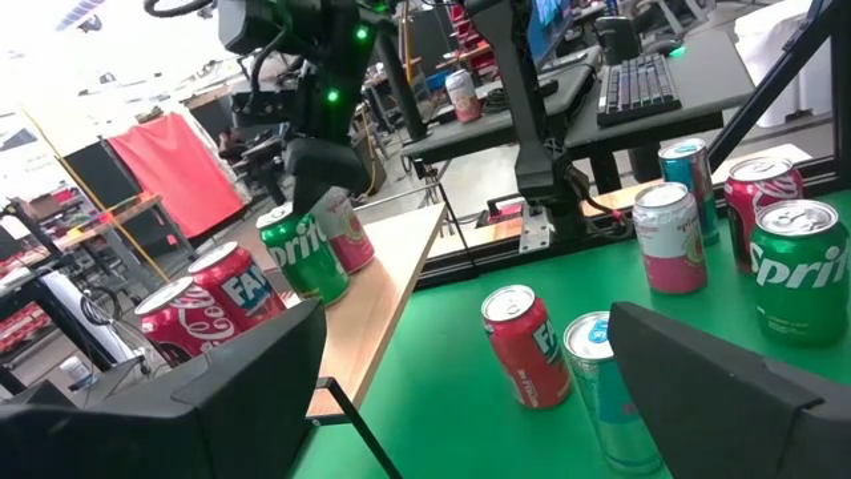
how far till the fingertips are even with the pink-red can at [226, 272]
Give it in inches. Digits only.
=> 11.6
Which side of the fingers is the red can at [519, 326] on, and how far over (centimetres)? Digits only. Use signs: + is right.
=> +7.4
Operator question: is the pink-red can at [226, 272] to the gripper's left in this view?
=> yep
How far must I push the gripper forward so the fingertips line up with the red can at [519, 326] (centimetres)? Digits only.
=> 25.9
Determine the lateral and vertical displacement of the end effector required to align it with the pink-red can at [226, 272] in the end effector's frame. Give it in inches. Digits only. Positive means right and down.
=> -8.4, +4.6
